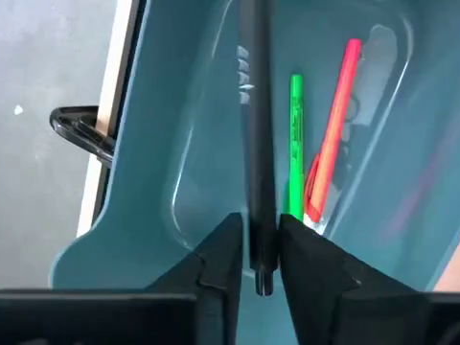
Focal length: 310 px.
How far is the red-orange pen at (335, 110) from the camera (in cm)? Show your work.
Real size ≈ 14.0 cm
Opposite edges: (310, 219), (353, 38)
Size in pixels = √((353 - 310)² + (219 - 38)²) = 186 px
Distance from the camera = focal length · real size / size in pixels = 310 · 14.0 / 186 = 23.3 cm
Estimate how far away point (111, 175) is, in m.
0.214
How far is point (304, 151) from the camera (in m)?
0.249
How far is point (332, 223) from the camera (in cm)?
25.6
